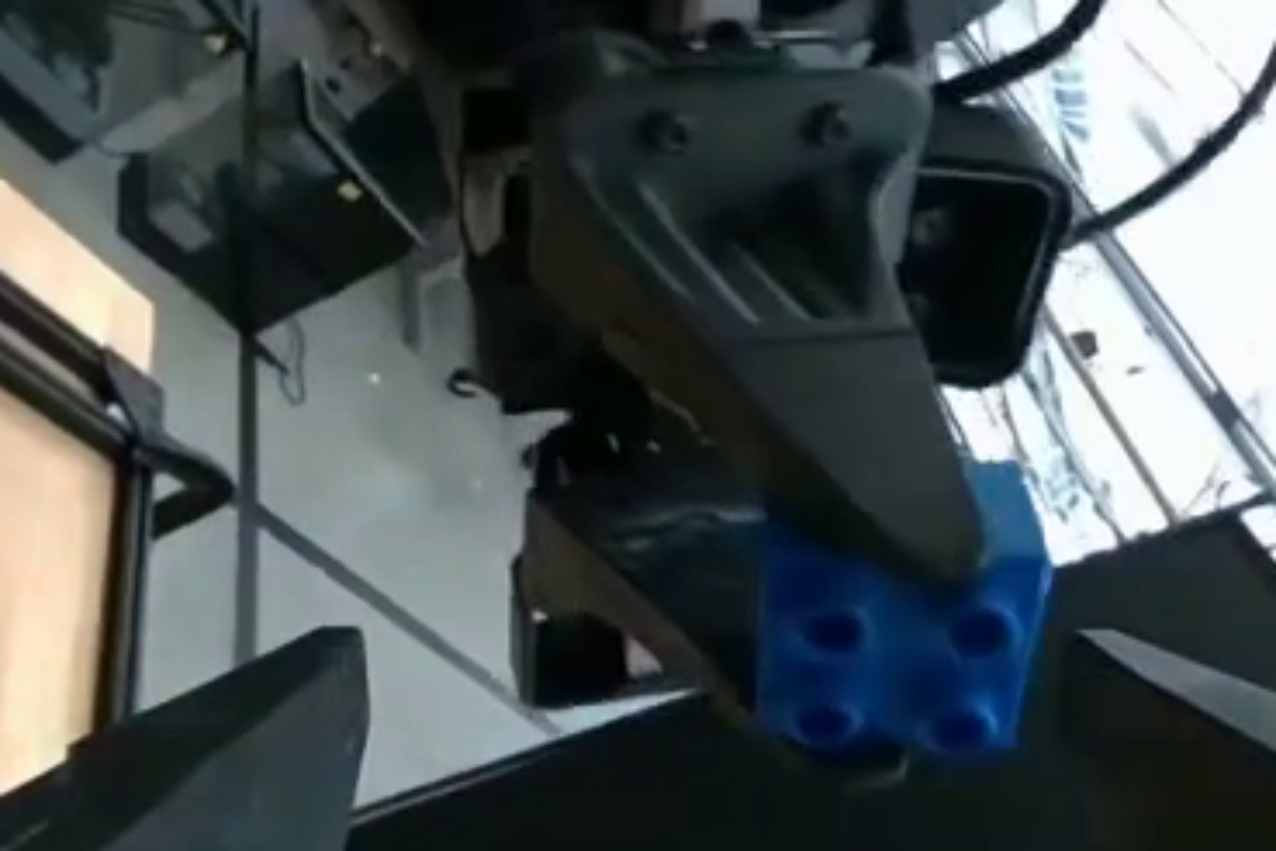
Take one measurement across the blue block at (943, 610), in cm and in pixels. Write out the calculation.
Actual size ≈ 3.2 cm
Edges: (763, 602), (1042, 615)
Size in pixels = √((1042 - 763)² + (615 - 602)²) = 279 px
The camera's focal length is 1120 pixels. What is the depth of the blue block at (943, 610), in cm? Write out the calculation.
Depth = focal length × actual size / size in pixels = 1120 × 3.2 / 279 = 12.8 cm
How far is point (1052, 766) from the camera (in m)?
1.32
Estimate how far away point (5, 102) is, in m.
2.18
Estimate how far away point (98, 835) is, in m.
0.06
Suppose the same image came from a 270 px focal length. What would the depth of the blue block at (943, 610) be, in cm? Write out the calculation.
Depth = focal length × actual size / size in pixels = 270 × 3.2 / 279 = 3.1 cm
